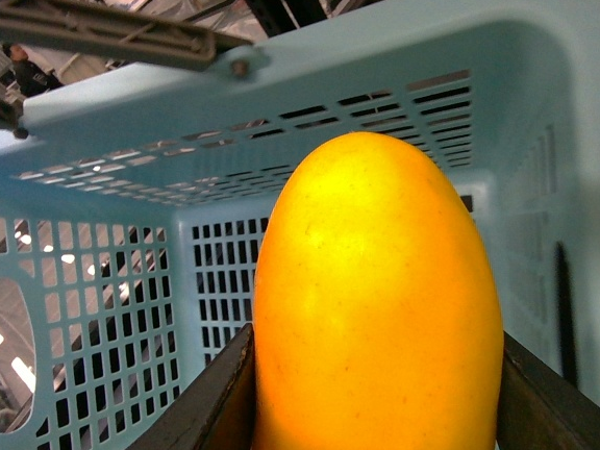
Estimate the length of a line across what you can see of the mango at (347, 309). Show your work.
True size ≈ 4.9 cm
Edge pixels: (253, 307), (500, 314)
Size in the image = sqrt((500 - 253)^2 + (314 - 307)^2) = 247 px
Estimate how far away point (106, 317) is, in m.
0.338
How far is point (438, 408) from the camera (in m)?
0.071
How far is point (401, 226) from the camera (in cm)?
7.4
